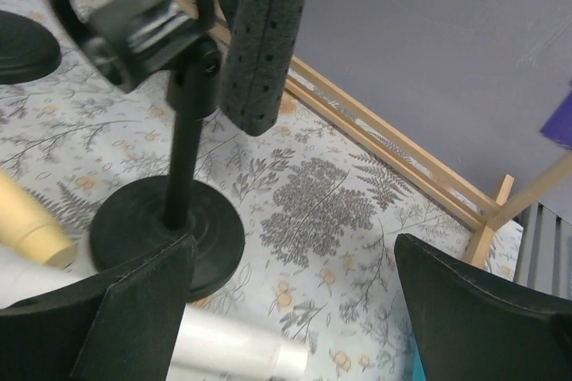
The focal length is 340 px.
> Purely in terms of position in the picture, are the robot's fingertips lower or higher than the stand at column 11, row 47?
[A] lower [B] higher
[A] lower
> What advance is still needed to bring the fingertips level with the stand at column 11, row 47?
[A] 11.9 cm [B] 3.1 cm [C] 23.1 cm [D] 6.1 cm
[C] 23.1 cm
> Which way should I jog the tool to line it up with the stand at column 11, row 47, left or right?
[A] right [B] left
[B] left
